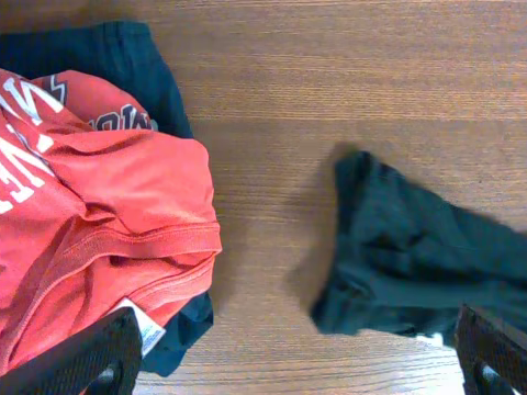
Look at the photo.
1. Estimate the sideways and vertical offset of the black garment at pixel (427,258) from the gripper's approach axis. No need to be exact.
12 centimeters to the right, 13 centimeters down
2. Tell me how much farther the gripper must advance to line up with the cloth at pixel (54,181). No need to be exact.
15 centimeters
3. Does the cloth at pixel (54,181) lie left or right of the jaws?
Left
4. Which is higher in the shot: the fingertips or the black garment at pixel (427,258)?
The black garment at pixel (427,258)
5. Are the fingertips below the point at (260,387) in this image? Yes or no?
No
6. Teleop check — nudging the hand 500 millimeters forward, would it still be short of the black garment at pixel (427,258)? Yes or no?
No
